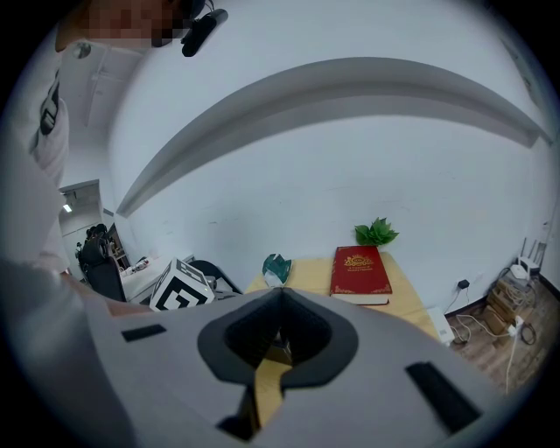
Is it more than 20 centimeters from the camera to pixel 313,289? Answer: Yes.
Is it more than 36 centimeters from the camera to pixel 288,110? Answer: Yes.
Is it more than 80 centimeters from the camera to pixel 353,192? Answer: No.
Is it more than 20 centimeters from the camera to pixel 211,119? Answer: Yes.
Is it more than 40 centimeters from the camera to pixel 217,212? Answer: Yes.
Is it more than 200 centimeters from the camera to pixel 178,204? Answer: No.
